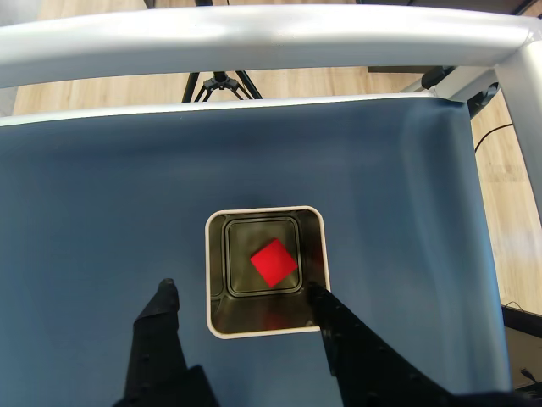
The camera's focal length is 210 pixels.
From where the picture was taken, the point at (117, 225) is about 21.5 cm away.
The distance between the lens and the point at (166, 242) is 21.6 cm.
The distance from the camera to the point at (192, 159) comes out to 21.5 cm.
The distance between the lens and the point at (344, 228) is 21.9 cm.
